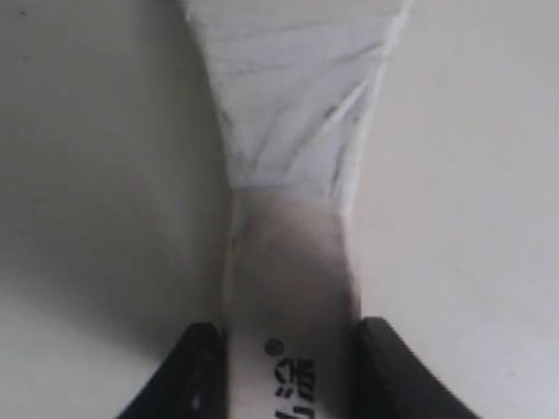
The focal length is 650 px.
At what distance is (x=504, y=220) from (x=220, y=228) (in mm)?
54

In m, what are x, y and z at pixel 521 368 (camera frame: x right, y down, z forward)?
(0.048, 0.032, 0.132)

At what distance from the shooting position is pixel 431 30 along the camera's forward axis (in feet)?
0.37

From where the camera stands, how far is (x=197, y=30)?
10.3 centimetres

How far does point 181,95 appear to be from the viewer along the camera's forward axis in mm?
115

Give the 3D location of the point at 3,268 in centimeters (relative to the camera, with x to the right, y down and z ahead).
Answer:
(-5.1, 1.1, 12.2)

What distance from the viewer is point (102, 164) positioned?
11.8 centimetres

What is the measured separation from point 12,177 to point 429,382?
79mm

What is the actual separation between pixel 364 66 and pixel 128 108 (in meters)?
0.04

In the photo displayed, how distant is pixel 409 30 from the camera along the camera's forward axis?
0.373ft

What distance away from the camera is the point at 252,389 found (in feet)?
0.36

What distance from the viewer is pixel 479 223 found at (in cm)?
12.4

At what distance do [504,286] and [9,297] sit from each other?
9.4 centimetres

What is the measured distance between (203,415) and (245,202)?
0.03 meters

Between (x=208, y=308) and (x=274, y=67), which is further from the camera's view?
(x=208, y=308)

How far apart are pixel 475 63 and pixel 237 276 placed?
0.06m

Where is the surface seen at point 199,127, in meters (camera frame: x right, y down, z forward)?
(-0.014, -0.015, 0.117)

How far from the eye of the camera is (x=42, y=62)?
0.11 metres

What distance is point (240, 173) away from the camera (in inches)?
4.15
